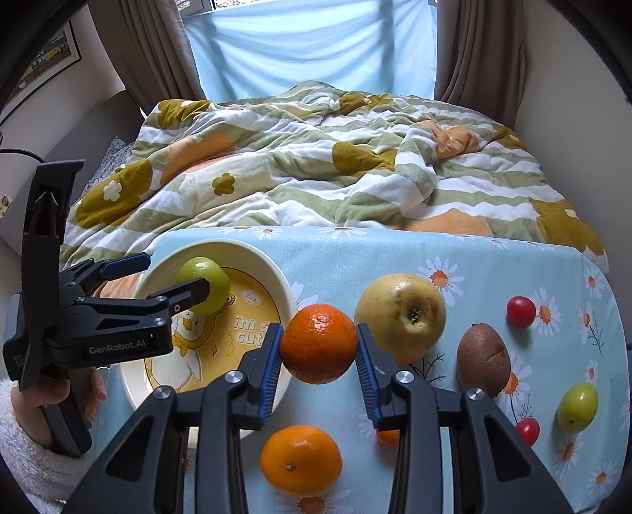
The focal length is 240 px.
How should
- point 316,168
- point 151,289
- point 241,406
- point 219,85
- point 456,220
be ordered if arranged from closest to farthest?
point 241,406
point 151,289
point 456,220
point 316,168
point 219,85

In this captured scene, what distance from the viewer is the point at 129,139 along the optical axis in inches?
35.47

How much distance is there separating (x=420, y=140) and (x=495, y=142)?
395mm

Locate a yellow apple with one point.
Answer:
[403, 312]

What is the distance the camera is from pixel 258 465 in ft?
0.500

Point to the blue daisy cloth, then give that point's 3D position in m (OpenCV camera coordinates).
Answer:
[395,253], at (0.082, -0.017, 0.242)

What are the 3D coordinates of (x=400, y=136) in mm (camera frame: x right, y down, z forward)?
(265, -421, 648)

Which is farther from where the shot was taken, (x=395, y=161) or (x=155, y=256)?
(x=395, y=161)

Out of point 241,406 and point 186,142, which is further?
point 186,142

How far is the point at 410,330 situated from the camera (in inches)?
5.81

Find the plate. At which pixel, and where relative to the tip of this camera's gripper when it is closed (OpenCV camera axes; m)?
[261, 261], offset (-0.051, -0.044, 0.086)

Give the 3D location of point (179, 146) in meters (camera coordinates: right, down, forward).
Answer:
(-0.433, -0.392, 0.609)

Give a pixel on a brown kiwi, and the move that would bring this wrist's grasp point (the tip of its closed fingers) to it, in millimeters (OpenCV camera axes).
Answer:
(484, 360), offset (128, 33, 15)

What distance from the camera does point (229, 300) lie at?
22.9 centimetres

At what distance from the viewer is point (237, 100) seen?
0.988 m

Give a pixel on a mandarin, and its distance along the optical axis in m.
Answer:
(319, 344), 0.098 m

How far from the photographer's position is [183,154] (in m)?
0.617

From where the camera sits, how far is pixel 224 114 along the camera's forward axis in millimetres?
627

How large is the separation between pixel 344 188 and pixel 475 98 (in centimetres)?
104.1

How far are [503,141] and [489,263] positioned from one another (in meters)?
0.819

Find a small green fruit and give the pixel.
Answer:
(578, 407)

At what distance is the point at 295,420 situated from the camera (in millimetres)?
172

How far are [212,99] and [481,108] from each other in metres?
1.512
